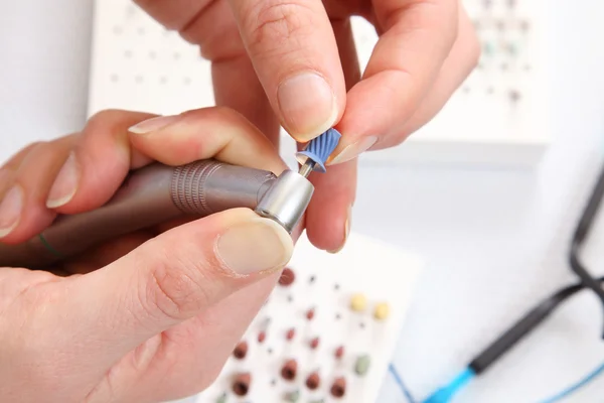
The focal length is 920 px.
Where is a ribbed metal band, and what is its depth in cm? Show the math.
Position in the image: (192, 186)
Edges: (184, 213), (200, 161)
Apparent size = √((200 − 184)² + (213 − 161)²) = 54 px
Real size ≈ 1.3 cm
Depth = focal length × real size / apparent size = 920 × 1.3 / 54 = 22.1 cm
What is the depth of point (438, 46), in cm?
24.3
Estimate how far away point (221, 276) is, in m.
0.19
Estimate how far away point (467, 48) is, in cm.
28.7
